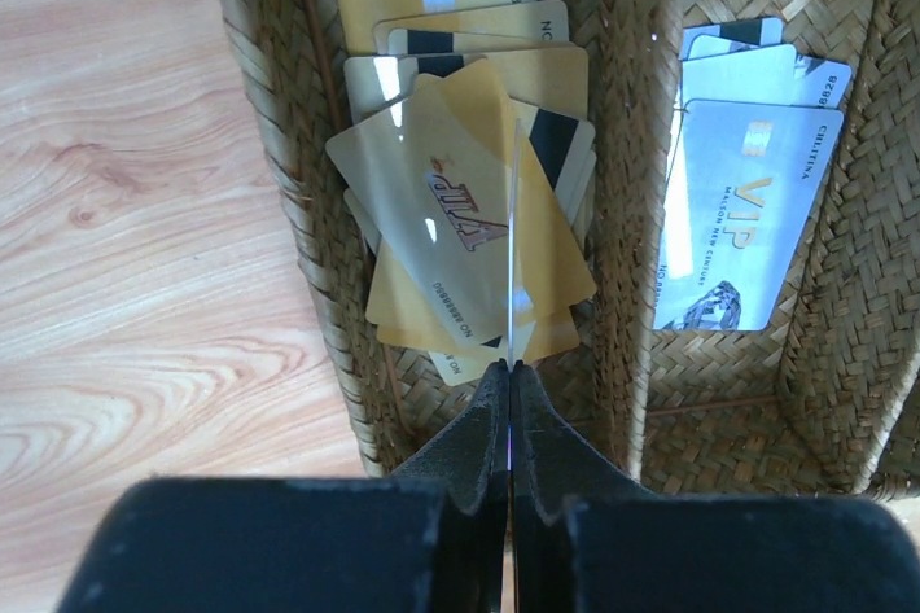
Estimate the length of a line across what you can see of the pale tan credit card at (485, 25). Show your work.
Real span ≈ 5.3 cm
Endpoints: (374, 32), (567, 20)
Span in pixels = √((567 − 374)² + (32 − 20)²) = 193 px
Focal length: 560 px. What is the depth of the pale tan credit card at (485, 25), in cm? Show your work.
Depth = focal length × real span ÷ span in pixels = 560 × 5.3 ÷ 193 = 15.4 cm
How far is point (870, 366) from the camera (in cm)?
18.4
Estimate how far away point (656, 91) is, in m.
0.115
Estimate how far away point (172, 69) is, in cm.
15.8
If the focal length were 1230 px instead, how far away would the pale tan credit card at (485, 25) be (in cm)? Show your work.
Depth = focal length × real span ÷ span in pixels = 1230 × 5.3 ÷ 193 = 33.8 cm
